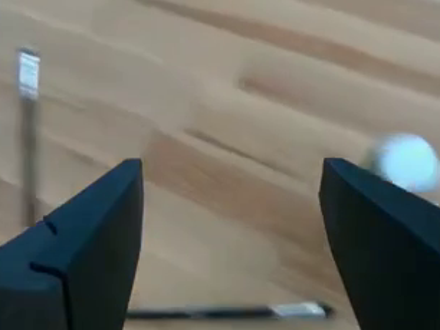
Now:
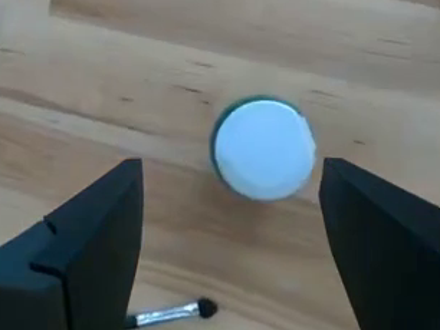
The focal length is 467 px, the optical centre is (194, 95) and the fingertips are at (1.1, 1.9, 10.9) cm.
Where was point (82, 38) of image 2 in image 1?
[258, 107]
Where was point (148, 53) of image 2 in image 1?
[305, 124]
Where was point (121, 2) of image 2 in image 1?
[289, 88]
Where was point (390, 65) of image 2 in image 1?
out of view
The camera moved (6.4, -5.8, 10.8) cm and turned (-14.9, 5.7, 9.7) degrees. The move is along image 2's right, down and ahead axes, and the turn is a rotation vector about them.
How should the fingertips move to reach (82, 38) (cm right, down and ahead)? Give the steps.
In image 1: (258, 107)
Lens distortion: small
With the camera's turn undone = (258, 107) rotated by (14.9, -5.7, -9.7) degrees = (203, -23)
Parallax in x = 203 - 82 = 121 px
Pixels from centre = 203 - 194 = 9 px
Depth = (focal length · move right - pixels from centre · move ahead) / parallax = (467 · 6.4 - 9 · 10.8) / 121 = (2988.8 - 97.2) / 121 = 2891.6 / 121 = 23.9 cm
Right of the camera = (x - centre x) · depth / focal length = (82 - 194) · 23.9 / 467 = -5.7 cm
Down from the camera = (y - centre y) · depth / focal length = (38 - 95) · 23.9 / 467 = -2.9 cm
Offset = (right, down, depth) - fingertips = (-5.7, -2.9, 23.9) - (1.1, 1.9, 10.9) = (-6.8, -4.8, 13.0) cm
Between the fingers? no
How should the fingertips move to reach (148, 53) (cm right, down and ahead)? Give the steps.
In image 1: (305, 124)
Lens distortion: small
With the camera's turn undone = (305, 124) rotated by (14.9, -5.7, -9.7) degrees = (252, -13)
Parallax in x = 252 - 148 = 104 px
Pixels from centre = 252 - 194 = 58 px
Depth = (focal length · move right - pixels from centre · move ahead) / parallax = (467 · 6.4 - 58 · 10.8) / 104 = (2988.8 - 626.4) / 104 = 2362.4 / 104 = 22.7 cm
Right of the camera = (x - centre x) · depth / focal length = (148 - 194) · 22.7 / 467 = -2.2 cm
Down from the camera = (y - centre y) · depth / focal length = (53 - 95) · 22.7 / 467 = -2.0 cm
Offset = (right, down, depth) - fingertips = (-2.2, -2.0, 22.7) - (1.1, 1.9, 10.9) = (-3.3, -3.9, 11.8) cm
Between the fingers? no
